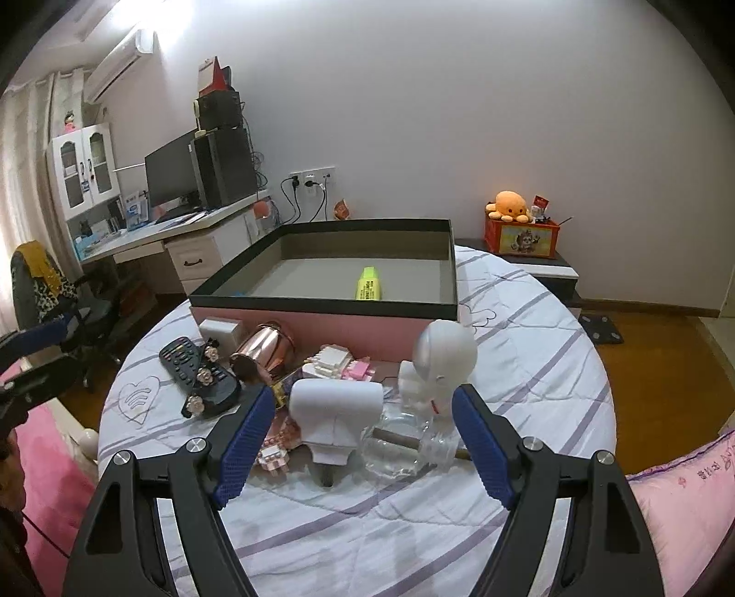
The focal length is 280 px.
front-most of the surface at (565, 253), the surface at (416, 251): surface at (416, 251)
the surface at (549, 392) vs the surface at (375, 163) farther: surface at (375, 163)
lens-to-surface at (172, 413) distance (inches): 7.9
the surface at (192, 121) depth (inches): 45.2
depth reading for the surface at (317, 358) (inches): 8.6
